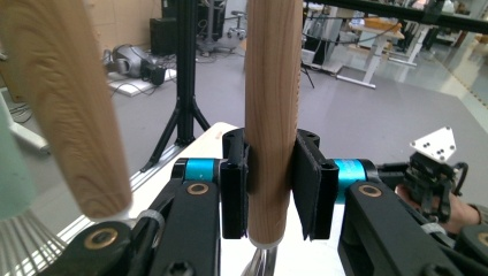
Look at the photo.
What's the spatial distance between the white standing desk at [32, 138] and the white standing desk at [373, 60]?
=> 3505 millimeters
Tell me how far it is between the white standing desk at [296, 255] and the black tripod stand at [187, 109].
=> 1215 millimeters
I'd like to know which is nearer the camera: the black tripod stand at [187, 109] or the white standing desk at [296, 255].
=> the white standing desk
